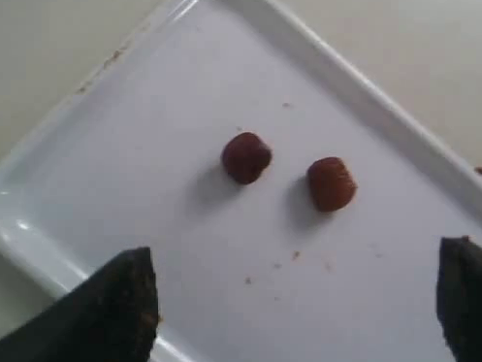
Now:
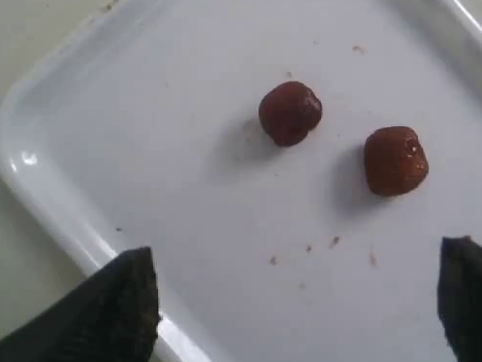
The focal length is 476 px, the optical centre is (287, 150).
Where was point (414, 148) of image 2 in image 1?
[344, 172]
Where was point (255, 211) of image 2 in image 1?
[226, 241]
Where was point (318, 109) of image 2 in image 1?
[268, 151]
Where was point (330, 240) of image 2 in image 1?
[291, 255]
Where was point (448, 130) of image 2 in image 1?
[362, 157]
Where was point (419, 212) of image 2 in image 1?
[353, 221]
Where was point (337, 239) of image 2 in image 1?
[297, 253]
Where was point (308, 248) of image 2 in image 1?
[275, 266]
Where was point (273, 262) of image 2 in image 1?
[247, 282]
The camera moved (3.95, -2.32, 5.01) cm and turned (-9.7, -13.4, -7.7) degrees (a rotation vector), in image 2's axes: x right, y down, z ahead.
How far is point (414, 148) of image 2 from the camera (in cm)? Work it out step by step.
Same point in image 1: (344, 172)
Lens distortion: small
Without the rotation = (344, 172) rotated by (9.7, 13.4, 7.7) degrees = (465, 106)
Disparity in x = 465 − 414 = 51 px
Pixels from centre = 465 − 287 = 178 px
Depth = (focal length × move right − pixels from centre × move ahead) / disparity = (476 × 3.95 − 178 × 5.01) / 51 = (1880.2 − 891.78) / 51 = 988.42 / 51 = 19.4 cm
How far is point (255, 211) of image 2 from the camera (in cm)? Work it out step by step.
Same point in image 1: (226, 241)
Lens distortion: small
Without the rotation = (226, 241) rotated by (9.7, 13.4, 7.7) degrees = (332, 158)
Disparity in x = 332 − 255 = 77 px
Pixels from centre = 332 − 287 = 45 px
Depth = (focal length × move right − pixels from centre × move ahead) / disparity = (476 × 3.95 − 45 × 5.01) / 77 = (1880.2 − 225.45) / 77 = 1654.75 / 77 = 21.5 cm
